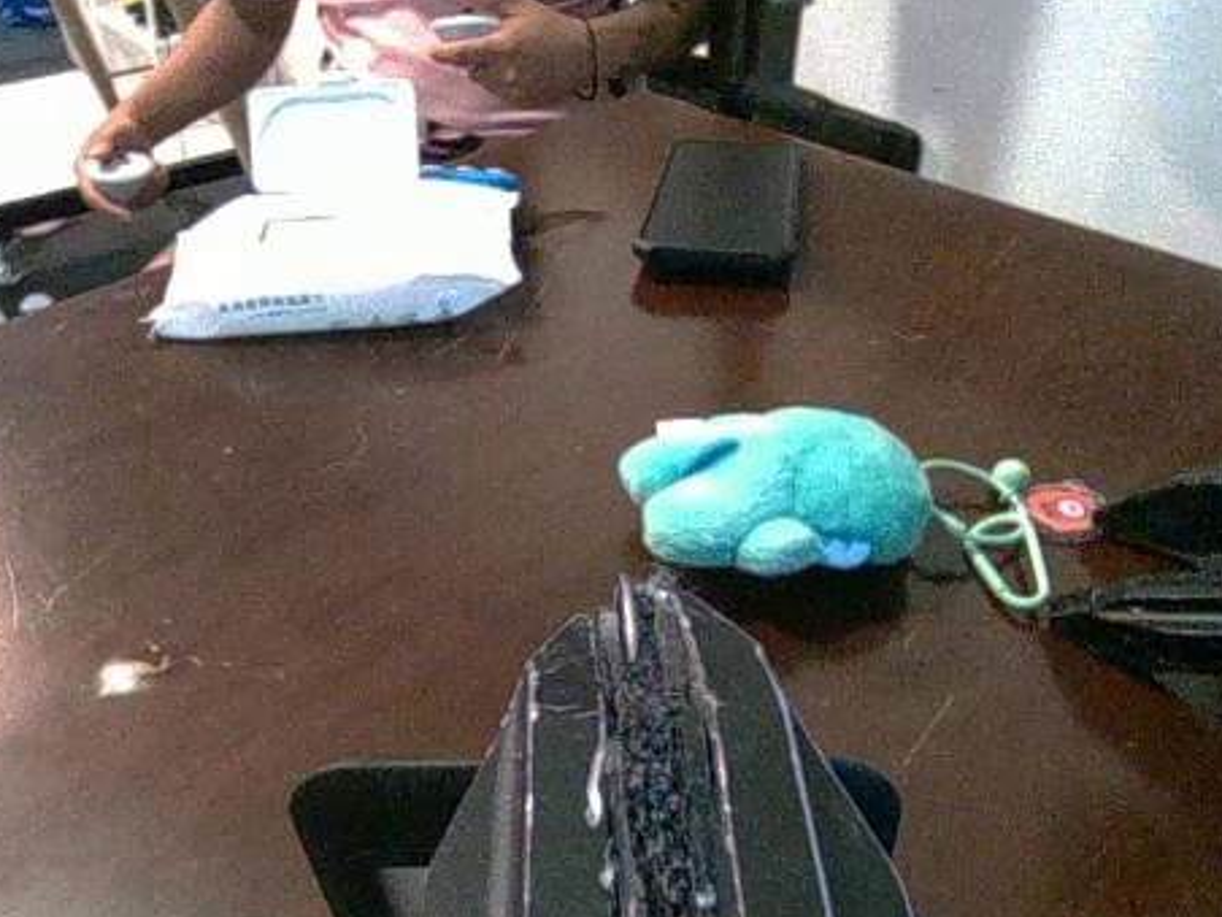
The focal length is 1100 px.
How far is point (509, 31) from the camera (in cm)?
90.5
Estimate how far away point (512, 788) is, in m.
0.076
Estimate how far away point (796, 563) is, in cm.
33.1
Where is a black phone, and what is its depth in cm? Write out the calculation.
Pixel: (725, 212)
Edge pixels: (649, 207), (797, 213)
Apparent span = √((797 - 649)² + (213 - 207)²) = 148 px
True span ≈ 7.3 cm
Depth = focal length · true span / apparent span = 1100 · 7.3 / 148 = 54.3 cm
